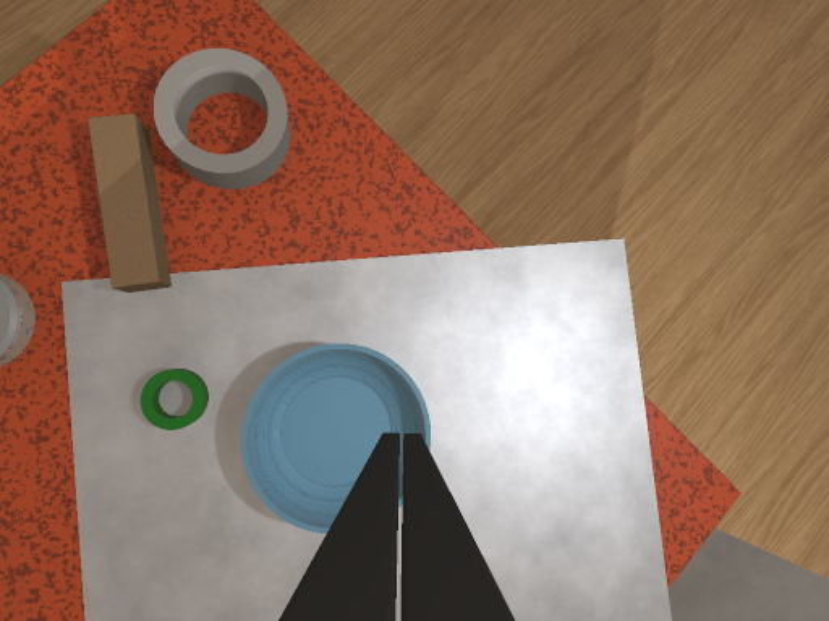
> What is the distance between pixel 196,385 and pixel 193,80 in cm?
26
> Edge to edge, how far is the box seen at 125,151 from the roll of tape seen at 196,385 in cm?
7
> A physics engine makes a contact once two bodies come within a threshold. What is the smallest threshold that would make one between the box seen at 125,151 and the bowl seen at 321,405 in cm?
12
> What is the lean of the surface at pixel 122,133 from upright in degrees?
90
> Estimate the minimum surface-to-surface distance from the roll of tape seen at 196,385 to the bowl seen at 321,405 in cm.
4
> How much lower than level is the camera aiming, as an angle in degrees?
80
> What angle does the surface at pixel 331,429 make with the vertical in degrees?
90
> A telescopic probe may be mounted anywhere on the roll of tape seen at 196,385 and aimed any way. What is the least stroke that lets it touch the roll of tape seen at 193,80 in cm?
17
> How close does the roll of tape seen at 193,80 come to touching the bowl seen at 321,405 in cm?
16
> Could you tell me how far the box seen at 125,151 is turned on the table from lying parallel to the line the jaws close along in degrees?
79
